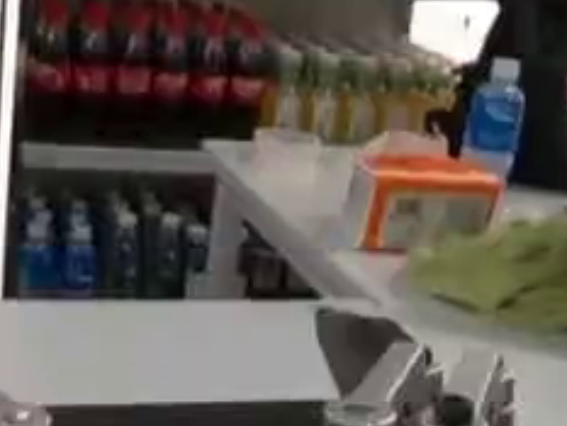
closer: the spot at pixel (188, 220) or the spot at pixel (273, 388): the spot at pixel (273, 388)
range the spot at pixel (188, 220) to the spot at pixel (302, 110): 30 centimetres
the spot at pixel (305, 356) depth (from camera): 64 centimetres
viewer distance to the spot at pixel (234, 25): 149 centimetres
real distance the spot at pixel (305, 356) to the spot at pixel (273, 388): 6 centimetres
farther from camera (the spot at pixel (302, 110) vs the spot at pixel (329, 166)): the spot at pixel (302, 110)
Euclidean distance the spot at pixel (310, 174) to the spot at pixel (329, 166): 6 centimetres
